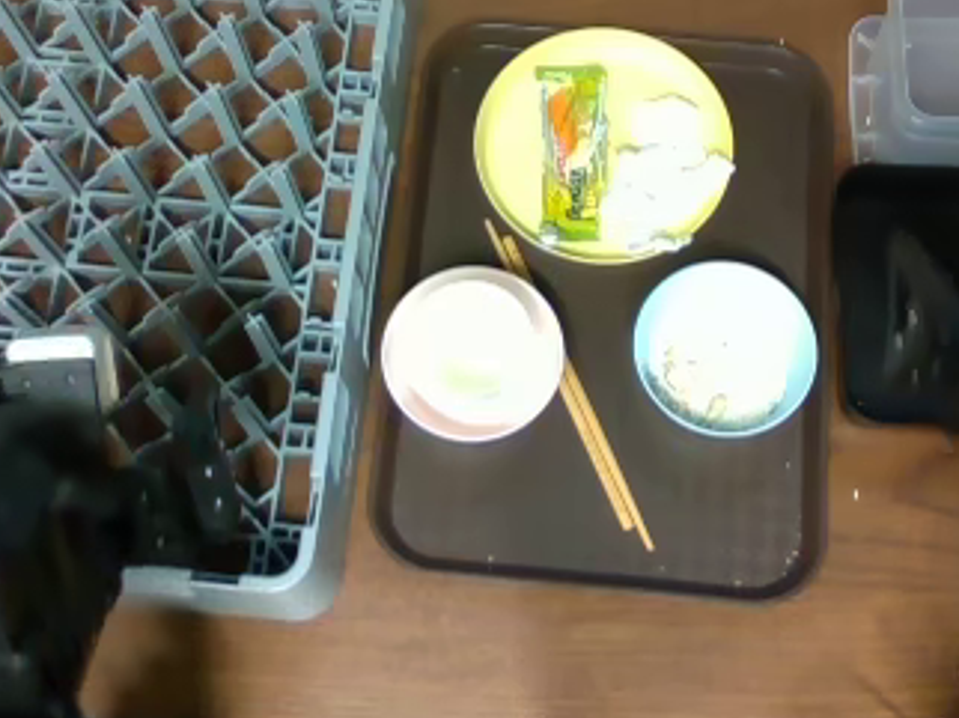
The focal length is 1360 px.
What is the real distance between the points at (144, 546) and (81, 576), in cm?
6.4
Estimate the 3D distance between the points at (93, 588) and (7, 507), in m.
0.092
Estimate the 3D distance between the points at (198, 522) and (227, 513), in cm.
1.8
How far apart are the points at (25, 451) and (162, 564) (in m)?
0.140
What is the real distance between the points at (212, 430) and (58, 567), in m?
0.121
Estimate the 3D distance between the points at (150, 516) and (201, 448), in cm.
4.0
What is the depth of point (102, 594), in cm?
61.0
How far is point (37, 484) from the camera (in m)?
0.539
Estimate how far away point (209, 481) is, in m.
0.663
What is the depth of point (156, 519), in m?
0.653
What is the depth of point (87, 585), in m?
0.602
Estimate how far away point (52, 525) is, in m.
0.538
